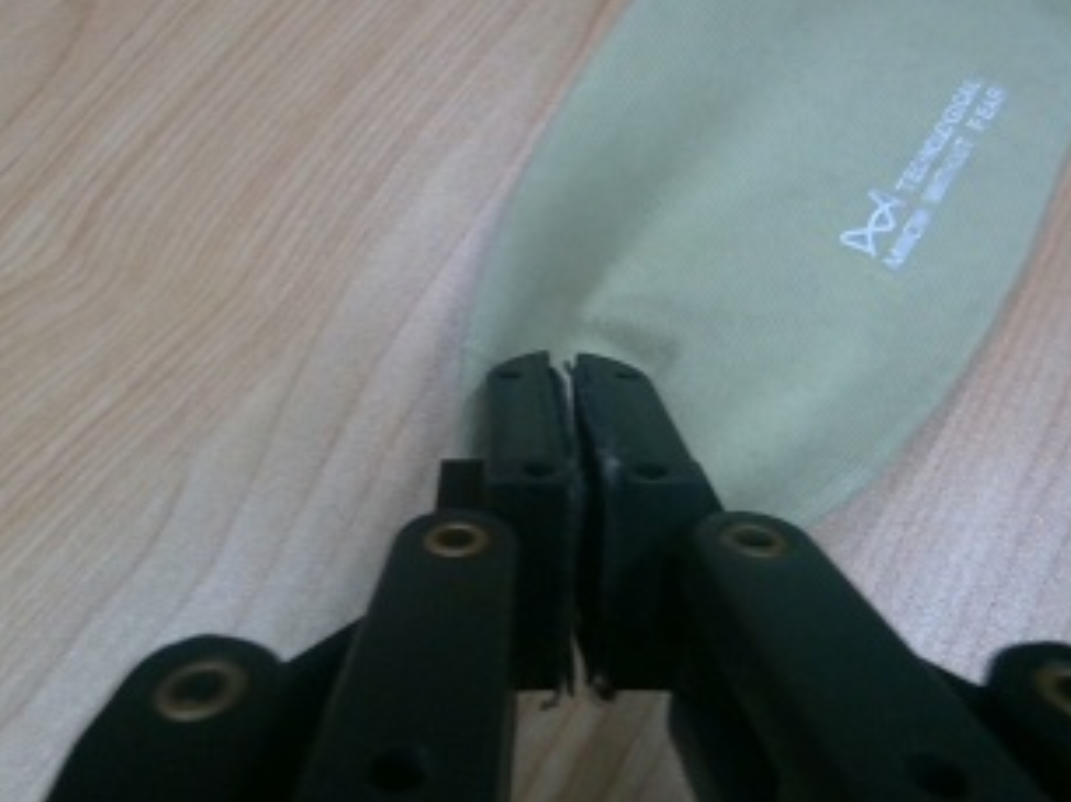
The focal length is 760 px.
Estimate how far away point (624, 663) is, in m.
0.076
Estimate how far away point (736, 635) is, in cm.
6.1
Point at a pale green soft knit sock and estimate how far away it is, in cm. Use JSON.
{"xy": [785, 187], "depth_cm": 11.0}
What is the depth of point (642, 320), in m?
0.103
